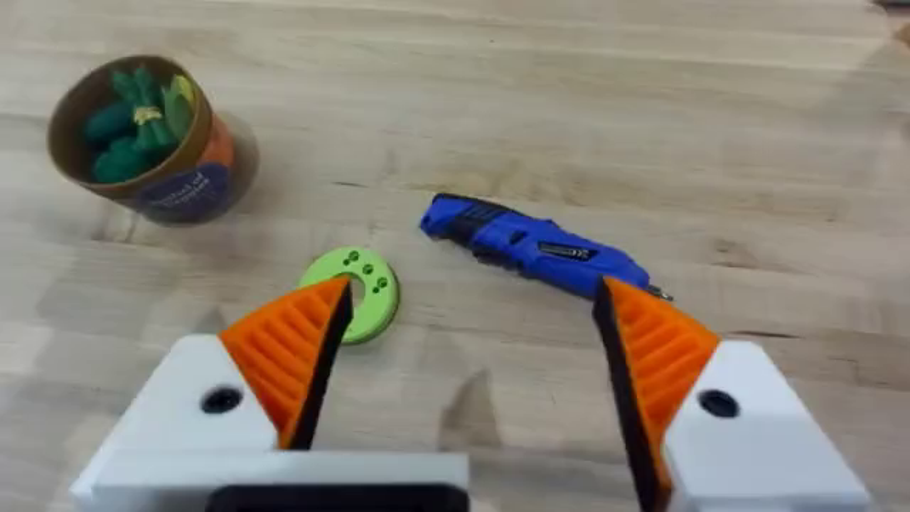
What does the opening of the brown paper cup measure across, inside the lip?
12.3 centimetres
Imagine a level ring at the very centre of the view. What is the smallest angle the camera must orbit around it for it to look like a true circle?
20 deg
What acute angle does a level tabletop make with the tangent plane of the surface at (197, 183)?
88 deg
